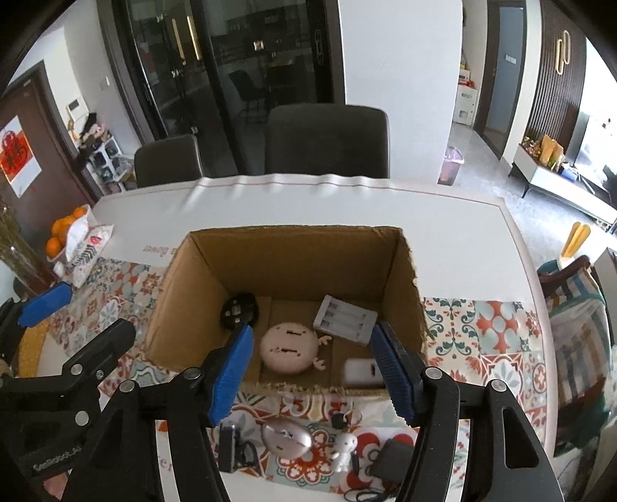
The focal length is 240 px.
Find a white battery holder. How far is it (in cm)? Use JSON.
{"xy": [344, 317], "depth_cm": 30.2}
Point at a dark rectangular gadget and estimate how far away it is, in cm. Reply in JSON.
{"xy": [228, 450], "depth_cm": 21.2}
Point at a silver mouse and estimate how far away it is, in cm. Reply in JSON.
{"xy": [285, 438], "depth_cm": 21.9}
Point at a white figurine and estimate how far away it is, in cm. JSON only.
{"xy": [344, 448], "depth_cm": 21.0}
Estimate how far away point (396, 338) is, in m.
0.098
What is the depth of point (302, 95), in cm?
114.0
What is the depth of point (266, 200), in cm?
50.3
